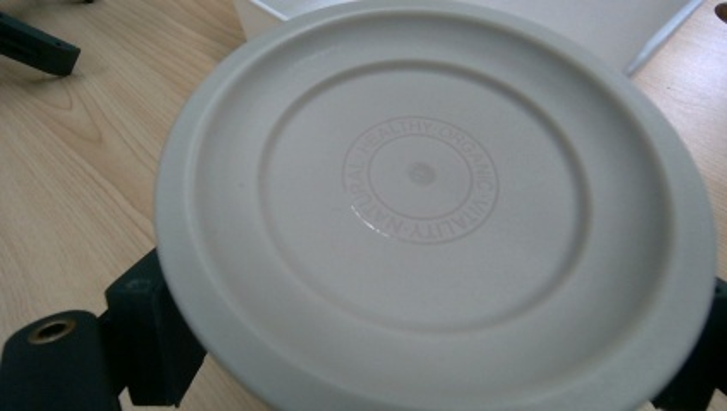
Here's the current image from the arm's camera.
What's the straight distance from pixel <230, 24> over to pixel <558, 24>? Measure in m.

0.229 m.

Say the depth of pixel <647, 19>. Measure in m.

0.193 m.

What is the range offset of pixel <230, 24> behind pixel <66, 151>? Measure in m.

0.074 m.

